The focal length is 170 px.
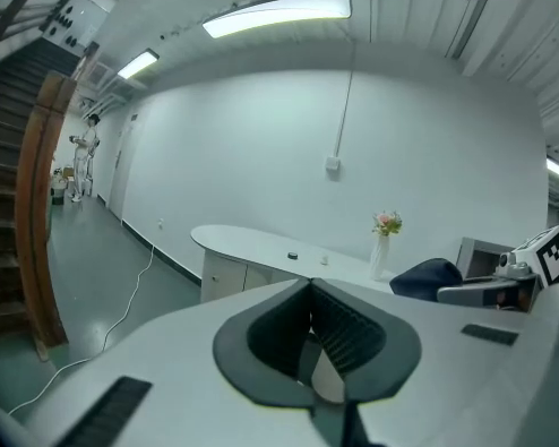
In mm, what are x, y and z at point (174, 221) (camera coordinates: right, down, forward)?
(-1130, 0, 1774)

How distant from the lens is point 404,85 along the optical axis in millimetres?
844

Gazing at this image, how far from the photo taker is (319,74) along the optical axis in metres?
1.111

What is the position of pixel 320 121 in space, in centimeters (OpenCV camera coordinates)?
(29.6, -77.1, 113.0)

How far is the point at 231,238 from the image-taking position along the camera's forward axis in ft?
3.114

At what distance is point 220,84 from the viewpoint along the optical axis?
154.4 cm

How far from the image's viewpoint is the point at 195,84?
5.649ft

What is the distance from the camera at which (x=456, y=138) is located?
0.734 metres

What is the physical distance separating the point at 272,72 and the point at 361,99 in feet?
3.024

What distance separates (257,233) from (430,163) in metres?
1.303

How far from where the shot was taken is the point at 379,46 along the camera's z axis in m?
0.872

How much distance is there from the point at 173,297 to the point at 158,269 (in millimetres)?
496

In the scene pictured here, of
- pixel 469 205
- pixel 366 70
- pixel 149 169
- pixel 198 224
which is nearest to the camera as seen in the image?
pixel 469 205

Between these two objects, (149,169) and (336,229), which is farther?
(149,169)

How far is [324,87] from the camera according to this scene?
3.622 feet

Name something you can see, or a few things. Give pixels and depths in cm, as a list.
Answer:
- cloth (431, 276): 16.2 cm

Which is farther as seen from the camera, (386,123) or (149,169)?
(149,169)

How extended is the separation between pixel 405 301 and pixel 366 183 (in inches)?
44.95
